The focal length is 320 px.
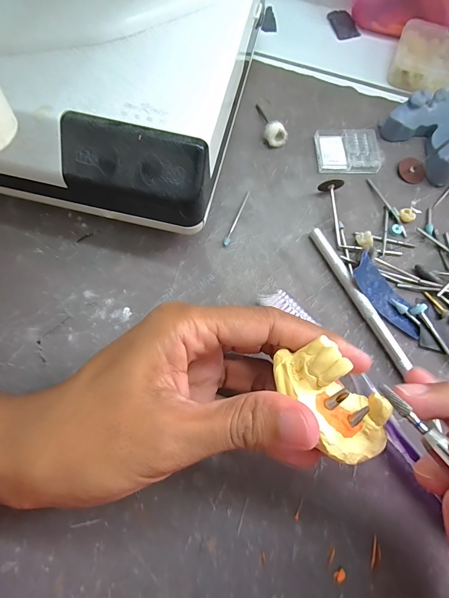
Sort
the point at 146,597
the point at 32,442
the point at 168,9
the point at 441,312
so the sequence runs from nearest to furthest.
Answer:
the point at 32,442 < the point at 146,597 < the point at 168,9 < the point at 441,312

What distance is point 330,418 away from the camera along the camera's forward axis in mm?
121

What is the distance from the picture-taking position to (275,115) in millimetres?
252

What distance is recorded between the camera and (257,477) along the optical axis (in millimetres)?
175

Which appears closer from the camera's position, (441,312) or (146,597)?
(146,597)

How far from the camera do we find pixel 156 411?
119mm

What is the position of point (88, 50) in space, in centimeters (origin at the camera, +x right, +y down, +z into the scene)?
(-7.3, -13.3, 17.1)

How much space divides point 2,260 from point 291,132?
223mm

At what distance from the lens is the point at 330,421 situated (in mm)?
121

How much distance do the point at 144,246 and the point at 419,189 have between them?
7.97 inches

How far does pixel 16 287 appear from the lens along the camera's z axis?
0.660 feet

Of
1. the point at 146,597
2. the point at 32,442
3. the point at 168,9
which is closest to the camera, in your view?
the point at 32,442

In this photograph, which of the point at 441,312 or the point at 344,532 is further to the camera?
the point at 441,312

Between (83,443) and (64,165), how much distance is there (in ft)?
0.444

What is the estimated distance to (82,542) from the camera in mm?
162

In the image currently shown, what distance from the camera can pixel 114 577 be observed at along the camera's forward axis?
0.518 ft

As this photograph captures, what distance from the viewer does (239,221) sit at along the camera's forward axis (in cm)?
22.0

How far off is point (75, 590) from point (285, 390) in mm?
145

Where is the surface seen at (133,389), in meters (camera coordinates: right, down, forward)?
(-0.035, 0.034, 0.122)

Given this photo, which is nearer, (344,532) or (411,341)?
(344,532)

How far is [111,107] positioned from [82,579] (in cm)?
23.2

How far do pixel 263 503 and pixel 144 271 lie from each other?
0.150 meters

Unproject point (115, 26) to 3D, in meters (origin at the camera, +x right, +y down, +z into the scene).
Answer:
(-0.060, -0.149, 0.175)
